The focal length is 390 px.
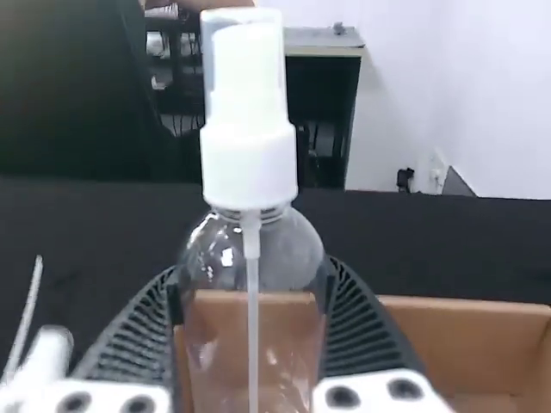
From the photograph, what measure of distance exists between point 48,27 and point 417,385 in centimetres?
60.4

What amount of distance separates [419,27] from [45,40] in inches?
47.56

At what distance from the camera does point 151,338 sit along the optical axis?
93 millimetres

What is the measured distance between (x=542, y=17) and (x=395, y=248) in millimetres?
747

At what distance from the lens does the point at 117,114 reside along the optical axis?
571 millimetres

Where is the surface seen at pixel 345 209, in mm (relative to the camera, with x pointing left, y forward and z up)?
(-64, 331, -7)

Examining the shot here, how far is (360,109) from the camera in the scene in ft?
4.91

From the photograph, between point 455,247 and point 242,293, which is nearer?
point 242,293

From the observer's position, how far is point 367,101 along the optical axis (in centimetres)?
148.4

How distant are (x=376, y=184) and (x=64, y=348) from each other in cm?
155.0

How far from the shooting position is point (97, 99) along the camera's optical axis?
1.837 ft

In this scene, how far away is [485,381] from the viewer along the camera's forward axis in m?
0.18

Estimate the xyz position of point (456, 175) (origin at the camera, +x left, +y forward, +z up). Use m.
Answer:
(-0.542, 1.144, 0.072)

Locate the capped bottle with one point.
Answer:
(250,249)

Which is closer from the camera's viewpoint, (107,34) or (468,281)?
(468,281)

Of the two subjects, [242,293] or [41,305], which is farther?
[41,305]

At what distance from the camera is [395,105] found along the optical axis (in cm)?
148.5

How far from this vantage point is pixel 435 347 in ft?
0.60
